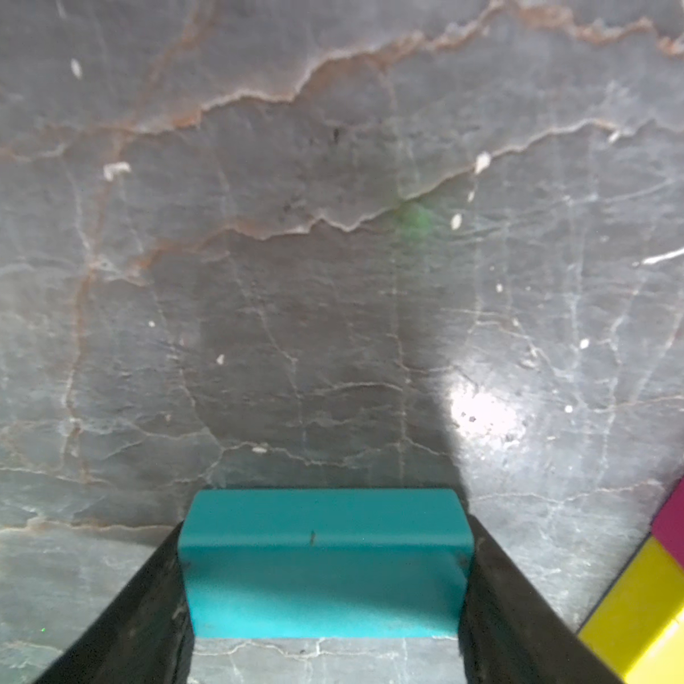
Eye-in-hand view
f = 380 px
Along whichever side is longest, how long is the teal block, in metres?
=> About 0.060 metres
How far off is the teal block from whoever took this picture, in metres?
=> About 0.079 metres
